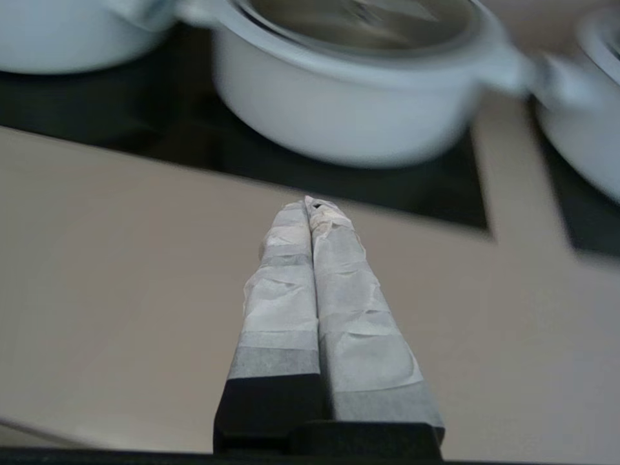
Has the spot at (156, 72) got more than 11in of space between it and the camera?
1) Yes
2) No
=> 1
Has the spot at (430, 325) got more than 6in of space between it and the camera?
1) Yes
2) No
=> 1
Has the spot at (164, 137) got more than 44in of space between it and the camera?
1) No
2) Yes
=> 1
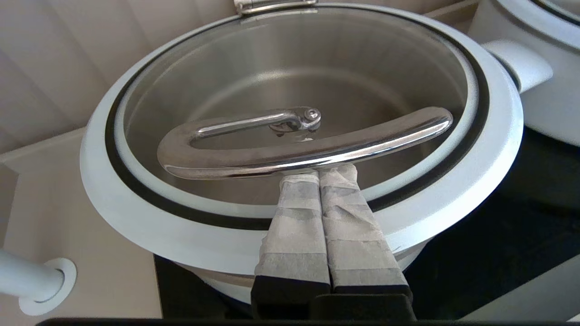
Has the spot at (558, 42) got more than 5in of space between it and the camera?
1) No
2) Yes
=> 2
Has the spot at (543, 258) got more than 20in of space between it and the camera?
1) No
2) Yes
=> 1
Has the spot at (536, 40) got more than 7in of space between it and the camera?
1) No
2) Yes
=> 2
